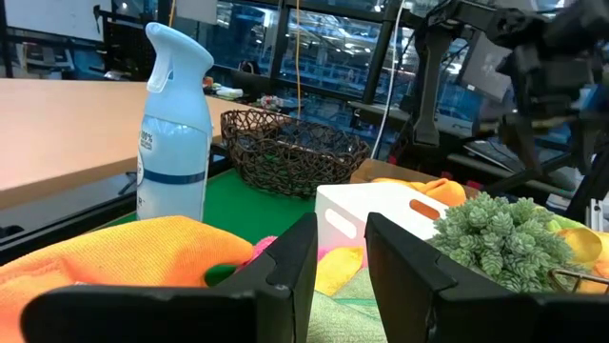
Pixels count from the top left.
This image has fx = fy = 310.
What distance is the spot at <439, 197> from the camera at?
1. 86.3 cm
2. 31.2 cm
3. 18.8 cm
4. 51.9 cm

4

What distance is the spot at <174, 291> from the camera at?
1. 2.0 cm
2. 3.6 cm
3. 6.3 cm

2

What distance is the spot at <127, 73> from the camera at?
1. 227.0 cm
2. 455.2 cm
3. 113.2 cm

1

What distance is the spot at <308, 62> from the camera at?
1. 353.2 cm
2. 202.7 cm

1

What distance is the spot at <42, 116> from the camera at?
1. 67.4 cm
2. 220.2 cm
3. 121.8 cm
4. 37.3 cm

1

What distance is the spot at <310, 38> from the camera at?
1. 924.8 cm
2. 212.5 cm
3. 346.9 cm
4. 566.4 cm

3

